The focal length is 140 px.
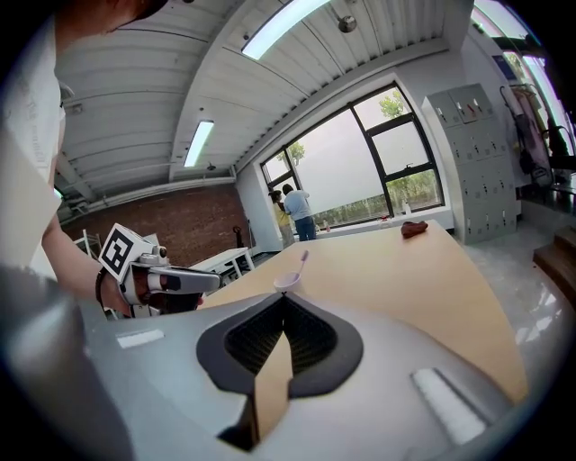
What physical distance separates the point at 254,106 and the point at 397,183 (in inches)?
104.55

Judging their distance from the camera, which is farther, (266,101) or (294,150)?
(294,150)

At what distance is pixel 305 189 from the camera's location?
299.5cm

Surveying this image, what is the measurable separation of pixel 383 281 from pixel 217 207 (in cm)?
406.1

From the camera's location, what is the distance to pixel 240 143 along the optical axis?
2.70 m

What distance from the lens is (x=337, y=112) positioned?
2.00m

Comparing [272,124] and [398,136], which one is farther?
[272,124]

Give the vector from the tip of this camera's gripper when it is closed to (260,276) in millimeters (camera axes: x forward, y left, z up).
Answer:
(581, 133, -204)

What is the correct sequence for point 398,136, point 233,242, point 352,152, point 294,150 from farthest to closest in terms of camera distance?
1. point 233,242
2. point 294,150
3. point 352,152
4. point 398,136

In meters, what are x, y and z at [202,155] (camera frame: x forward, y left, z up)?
(2.501, 1.831, 1.578)

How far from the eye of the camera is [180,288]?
0.15m

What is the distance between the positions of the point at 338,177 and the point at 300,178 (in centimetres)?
89.4

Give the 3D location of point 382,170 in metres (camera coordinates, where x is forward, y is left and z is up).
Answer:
(1.917, -1.598, 0.956)

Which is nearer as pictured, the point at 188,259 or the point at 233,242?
the point at 188,259

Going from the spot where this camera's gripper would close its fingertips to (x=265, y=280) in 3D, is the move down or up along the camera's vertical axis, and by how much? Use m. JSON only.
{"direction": "down", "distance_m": 0.199}

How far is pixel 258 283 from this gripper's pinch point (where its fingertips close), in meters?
0.56

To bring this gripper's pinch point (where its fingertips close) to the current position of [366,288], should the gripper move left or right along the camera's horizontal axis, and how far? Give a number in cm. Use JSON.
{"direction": "right", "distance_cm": 23.0}

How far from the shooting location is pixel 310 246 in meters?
0.93

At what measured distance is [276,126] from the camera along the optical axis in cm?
243.7

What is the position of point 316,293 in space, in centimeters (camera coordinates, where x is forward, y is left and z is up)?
(40.2, -9.2, -20.9)

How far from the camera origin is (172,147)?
66.77 inches

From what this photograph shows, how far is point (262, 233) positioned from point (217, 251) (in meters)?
1.37

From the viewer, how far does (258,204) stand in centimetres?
372.4

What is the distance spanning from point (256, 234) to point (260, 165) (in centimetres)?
205.4

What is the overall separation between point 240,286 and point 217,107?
2.35 m

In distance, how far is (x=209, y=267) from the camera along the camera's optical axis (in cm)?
140.6

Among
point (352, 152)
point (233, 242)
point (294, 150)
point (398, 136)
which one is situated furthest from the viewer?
point (233, 242)
